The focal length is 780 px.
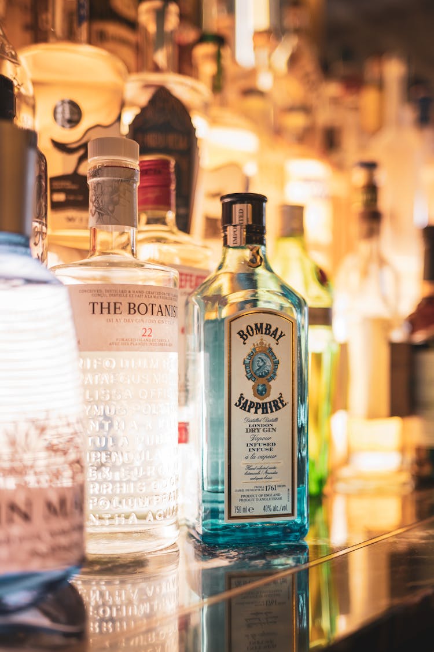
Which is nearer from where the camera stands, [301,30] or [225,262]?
[225,262]

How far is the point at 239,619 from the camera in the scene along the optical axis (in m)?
0.45

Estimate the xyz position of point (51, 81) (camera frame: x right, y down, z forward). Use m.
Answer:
(-0.16, -0.23, 0.73)

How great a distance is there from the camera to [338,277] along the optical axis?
42.9 inches

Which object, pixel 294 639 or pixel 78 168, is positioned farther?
pixel 78 168

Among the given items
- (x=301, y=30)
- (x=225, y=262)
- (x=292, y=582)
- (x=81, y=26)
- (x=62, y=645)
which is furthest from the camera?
(x=301, y=30)

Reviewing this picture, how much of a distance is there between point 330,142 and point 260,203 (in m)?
0.70

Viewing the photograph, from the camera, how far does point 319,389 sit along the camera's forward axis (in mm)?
878

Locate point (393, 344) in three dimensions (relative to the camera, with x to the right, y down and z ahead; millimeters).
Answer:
(213, 22, 938)

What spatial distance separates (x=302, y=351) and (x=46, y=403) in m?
0.25

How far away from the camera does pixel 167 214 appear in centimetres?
71

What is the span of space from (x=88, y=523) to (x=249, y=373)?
161 millimetres

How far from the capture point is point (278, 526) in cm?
60

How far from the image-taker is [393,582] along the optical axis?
1.70ft

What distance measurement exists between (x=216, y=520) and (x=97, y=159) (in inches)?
11.1

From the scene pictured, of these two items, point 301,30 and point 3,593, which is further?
point 301,30

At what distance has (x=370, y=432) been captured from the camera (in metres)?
0.96

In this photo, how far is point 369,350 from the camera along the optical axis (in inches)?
37.8

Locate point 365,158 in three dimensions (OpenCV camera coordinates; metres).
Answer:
(0.24, -0.27, 1.25)

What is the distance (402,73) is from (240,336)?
90 cm

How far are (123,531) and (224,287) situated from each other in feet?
0.65

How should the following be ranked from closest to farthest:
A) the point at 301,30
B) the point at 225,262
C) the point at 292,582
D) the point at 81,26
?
the point at 292,582 → the point at 225,262 → the point at 81,26 → the point at 301,30

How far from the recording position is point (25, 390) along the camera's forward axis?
0.43 meters
